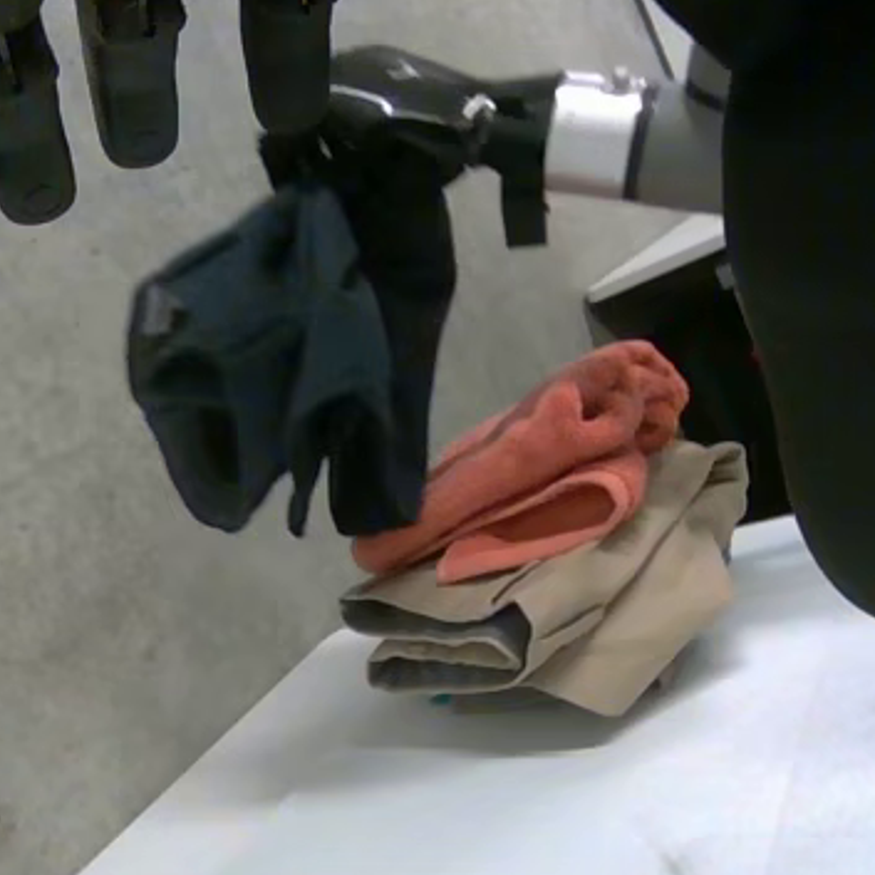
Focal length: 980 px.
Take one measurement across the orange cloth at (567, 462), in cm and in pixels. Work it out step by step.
Real size ~ 21.4 cm
Edges: (423, 559), (685, 384)
Apparent size = sqrt((685 - 423)**2 + (559 - 384)**2) = 315 px
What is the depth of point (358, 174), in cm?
54.9
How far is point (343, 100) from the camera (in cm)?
53.5
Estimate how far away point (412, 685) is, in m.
0.662
